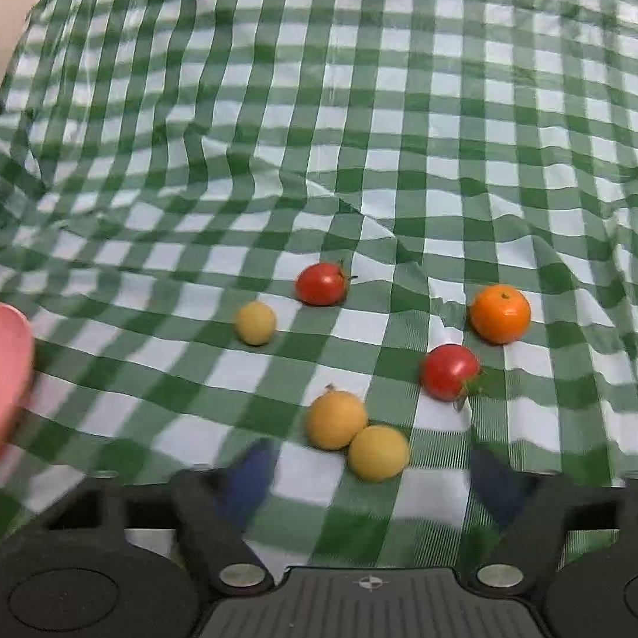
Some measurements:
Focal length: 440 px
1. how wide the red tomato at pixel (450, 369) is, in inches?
It's about 1.1 in across.
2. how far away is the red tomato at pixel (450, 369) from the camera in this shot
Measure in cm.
About 22.8 cm.
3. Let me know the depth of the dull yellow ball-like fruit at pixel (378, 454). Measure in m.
0.186 m or so.
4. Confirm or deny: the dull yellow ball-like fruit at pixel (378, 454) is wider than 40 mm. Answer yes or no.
no
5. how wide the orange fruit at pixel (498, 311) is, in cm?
It measures about 3.8 cm.
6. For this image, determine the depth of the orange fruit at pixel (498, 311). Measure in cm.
It's about 26.0 cm away.
